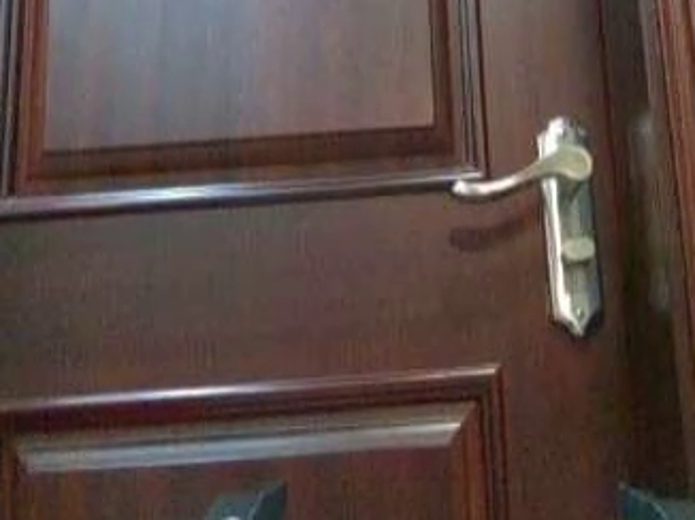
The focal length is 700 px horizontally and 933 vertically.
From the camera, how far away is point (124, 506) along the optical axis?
1.925 ft

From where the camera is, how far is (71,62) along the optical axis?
656 millimetres

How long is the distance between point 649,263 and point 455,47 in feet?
0.736

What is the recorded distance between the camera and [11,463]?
0.600m

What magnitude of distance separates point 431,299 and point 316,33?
0.213 metres

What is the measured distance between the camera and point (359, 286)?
0.598 m

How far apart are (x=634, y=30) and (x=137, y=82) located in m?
0.441

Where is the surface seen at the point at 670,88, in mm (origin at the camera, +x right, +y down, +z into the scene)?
(254, -101, 522)

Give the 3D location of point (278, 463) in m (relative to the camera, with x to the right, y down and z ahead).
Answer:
(-0.056, 0.126, 0.579)

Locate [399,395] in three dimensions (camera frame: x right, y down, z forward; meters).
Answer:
(0.045, 0.085, 0.580)

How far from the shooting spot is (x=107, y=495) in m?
0.589

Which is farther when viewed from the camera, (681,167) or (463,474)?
(463,474)

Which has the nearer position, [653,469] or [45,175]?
[653,469]

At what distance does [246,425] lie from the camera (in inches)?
23.16

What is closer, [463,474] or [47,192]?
[463,474]

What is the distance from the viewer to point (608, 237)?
58.3cm

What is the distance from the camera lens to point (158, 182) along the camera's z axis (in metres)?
0.630

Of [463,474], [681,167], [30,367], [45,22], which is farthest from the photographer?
[45,22]

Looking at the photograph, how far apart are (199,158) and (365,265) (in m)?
0.165

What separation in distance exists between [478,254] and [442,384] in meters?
0.090

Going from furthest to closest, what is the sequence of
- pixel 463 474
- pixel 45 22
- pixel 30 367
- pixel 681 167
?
pixel 45 22, pixel 30 367, pixel 463 474, pixel 681 167

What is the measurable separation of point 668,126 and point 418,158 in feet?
0.685

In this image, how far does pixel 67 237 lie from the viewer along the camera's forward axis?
627mm
